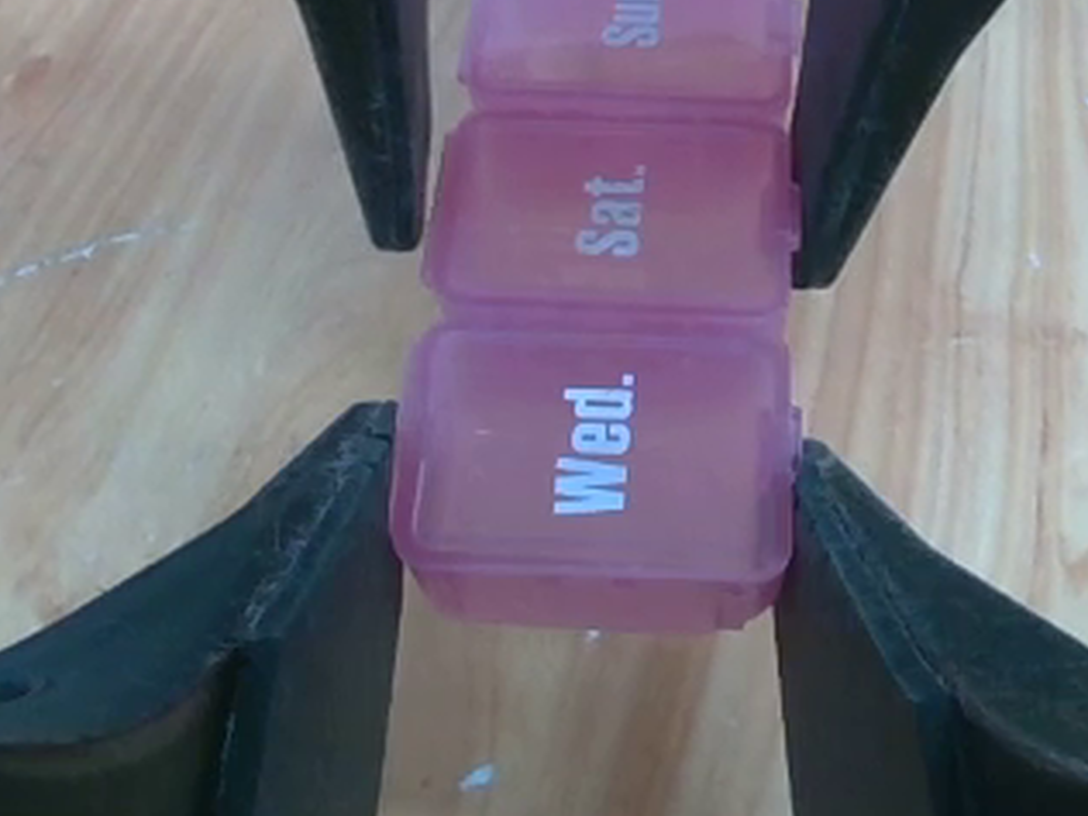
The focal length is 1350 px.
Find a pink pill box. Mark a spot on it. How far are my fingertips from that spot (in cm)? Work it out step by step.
Where the fingertips would meet: pixel (596, 455), depth ≈ 14.9 cm
Pink pill box: pixel (593, 480), depth ≈ 12.8 cm
Ahead = object depth - fingertip depth = 12.8 - 14.9 = -2.1 cm
Right of the fingertips ≈ 0.0 cm
Down from the fingertips ≈ 0.0 cm
Straight-line distance = √(ahead² + right² + down²) = √((-2.1)² + 0.0² + 0.0²) = 2.1 cm
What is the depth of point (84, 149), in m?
0.227
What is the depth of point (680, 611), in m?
0.129
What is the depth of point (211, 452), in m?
0.195
